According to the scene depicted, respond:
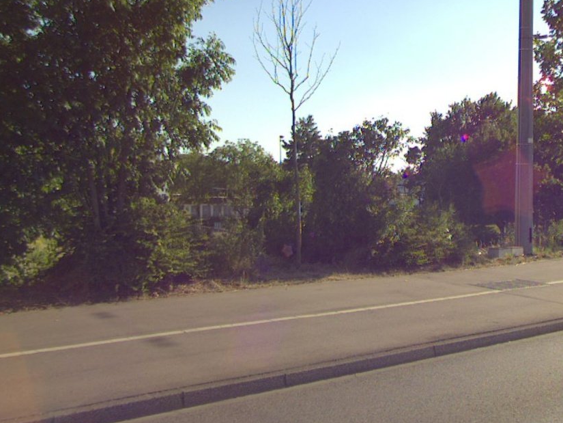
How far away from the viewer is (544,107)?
70.8 ft

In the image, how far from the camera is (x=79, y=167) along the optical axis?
10171 millimetres

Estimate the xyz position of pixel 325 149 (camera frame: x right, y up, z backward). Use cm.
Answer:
(90, 121, -1362)

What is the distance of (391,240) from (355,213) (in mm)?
885

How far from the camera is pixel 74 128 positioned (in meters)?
9.76

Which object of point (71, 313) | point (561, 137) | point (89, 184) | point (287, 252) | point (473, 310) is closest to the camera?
point (71, 313)

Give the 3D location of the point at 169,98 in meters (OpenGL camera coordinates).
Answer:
(-1.81, 1.78, -11.32)

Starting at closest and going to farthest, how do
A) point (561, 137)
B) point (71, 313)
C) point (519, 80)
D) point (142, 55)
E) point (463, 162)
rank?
point (71, 313) → point (142, 55) → point (519, 80) → point (561, 137) → point (463, 162)

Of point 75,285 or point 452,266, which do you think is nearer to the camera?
point 75,285

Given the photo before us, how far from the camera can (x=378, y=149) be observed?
1406 centimetres

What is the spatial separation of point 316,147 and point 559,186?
55.1 metres

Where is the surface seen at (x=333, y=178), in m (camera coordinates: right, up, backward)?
(1.15, 0.68, -14.66)

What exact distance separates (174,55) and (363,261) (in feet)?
18.0

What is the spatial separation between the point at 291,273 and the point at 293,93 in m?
3.25

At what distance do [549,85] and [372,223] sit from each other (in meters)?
10.6

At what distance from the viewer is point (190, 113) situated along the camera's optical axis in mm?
10850

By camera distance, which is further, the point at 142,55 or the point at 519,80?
the point at 519,80

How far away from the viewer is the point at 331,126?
46.5ft

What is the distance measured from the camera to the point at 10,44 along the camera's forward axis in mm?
11366

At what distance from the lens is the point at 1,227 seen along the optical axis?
9.85 m

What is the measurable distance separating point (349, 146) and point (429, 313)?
6.57 metres

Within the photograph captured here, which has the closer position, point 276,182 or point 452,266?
point 452,266

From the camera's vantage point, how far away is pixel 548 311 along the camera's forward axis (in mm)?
9146
